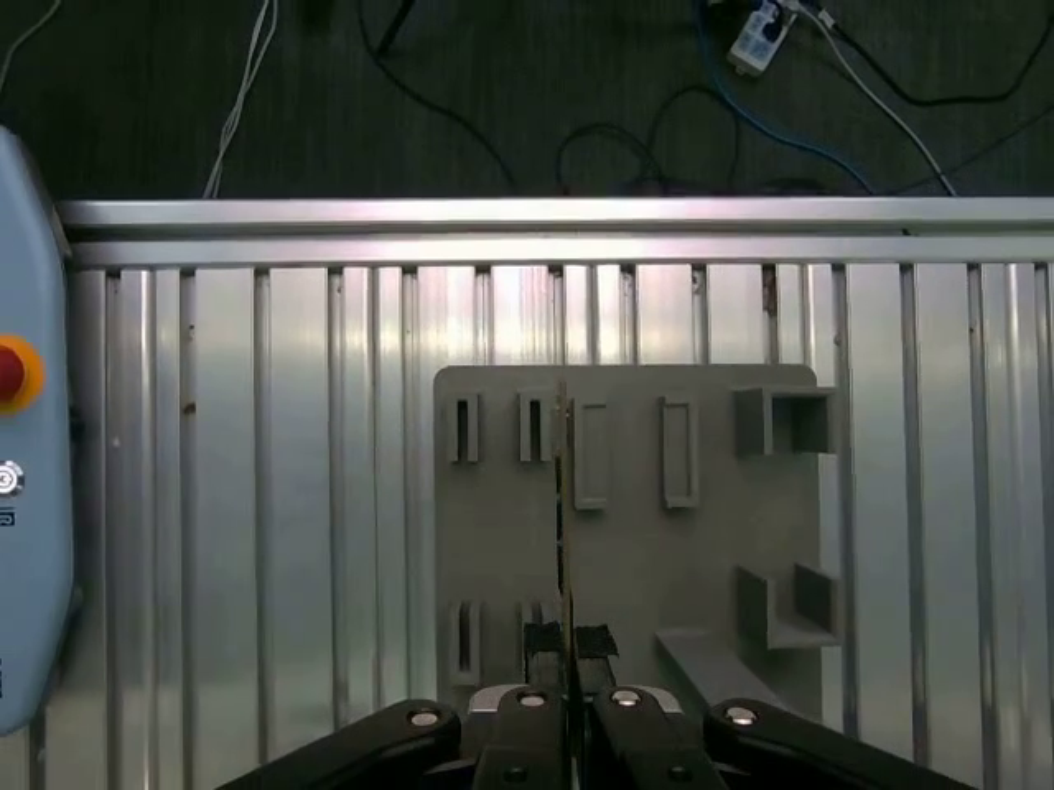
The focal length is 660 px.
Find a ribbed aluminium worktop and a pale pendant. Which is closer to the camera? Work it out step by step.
Ribbed aluminium worktop: at (247, 496), depth ≈ 34.9 cm
Pale pendant: at (35, 542), depth ≈ 30.6 cm
Comparison: 30.6 < 34.9
Closer to the camera: pale pendant
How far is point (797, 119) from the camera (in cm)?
123.5
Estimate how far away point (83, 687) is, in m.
0.342
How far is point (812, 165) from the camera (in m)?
1.234
